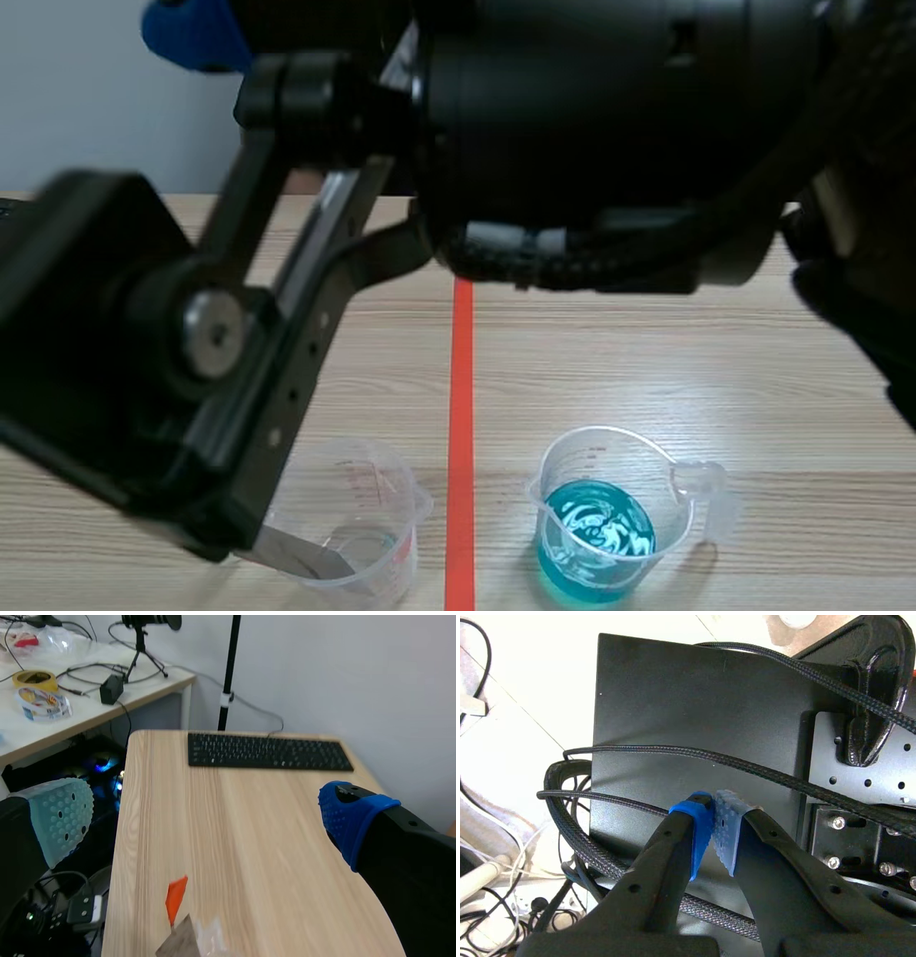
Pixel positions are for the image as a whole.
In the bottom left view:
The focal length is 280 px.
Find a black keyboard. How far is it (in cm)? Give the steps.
Pixel: (269, 749)
Edges: (188, 749), (346, 755)
Apparent span = sqrt((346 - 188)^2 + (755 - 749)^2) = 158 px
Real span ≈ 40.5 cm
Distance from the camera = focal length * real span / apparent span = 280 * 40.5 / 158 = 71.8 cm
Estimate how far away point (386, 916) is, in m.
0.43
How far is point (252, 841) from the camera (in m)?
0.50
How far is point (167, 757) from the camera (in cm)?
63.6
